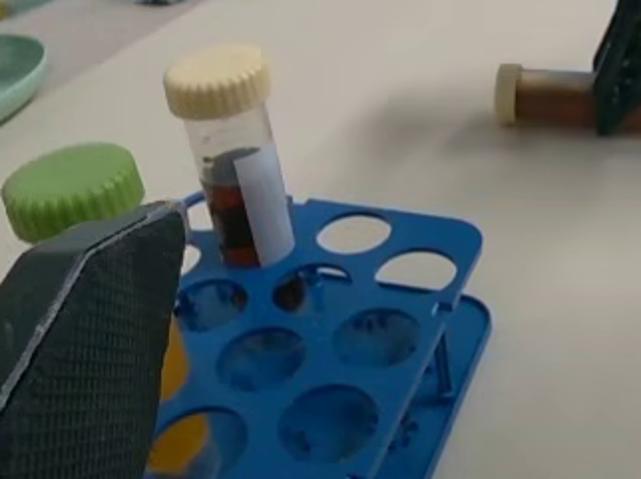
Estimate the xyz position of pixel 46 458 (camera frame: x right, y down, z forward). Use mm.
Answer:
(-22, 18, 68)

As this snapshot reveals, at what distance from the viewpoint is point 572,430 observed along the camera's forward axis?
259 mm

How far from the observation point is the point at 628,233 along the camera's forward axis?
0.335 m

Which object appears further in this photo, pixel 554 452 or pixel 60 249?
pixel 554 452

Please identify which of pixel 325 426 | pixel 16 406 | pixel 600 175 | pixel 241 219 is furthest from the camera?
pixel 600 175

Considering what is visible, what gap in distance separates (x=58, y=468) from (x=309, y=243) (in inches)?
8.87

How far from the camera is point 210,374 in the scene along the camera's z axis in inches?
9.61

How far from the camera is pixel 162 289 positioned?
0.094 metres

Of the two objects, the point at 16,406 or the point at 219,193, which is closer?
the point at 16,406

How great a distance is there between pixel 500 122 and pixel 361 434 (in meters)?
0.264

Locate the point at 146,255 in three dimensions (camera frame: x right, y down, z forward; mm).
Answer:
(-19, 2, 90)

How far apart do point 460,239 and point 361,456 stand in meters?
0.101

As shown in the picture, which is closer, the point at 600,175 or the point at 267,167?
the point at 267,167

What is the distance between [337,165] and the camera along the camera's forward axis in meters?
0.428

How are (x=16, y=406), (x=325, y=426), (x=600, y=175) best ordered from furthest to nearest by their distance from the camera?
1. (x=600, y=175)
2. (x=325, y=426)
3. (x=16, y=406)

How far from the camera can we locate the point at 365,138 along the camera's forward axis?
449mm

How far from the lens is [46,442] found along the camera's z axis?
0.224ft

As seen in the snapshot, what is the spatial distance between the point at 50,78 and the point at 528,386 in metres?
0.477

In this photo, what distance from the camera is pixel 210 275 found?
28.7 centimetres

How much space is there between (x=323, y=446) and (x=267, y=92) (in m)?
0.112

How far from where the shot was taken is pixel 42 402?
6.8 centimetres

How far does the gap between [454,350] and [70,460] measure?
233mm

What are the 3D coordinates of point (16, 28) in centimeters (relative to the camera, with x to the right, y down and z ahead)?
(-28.1, -19.8, 74.1)
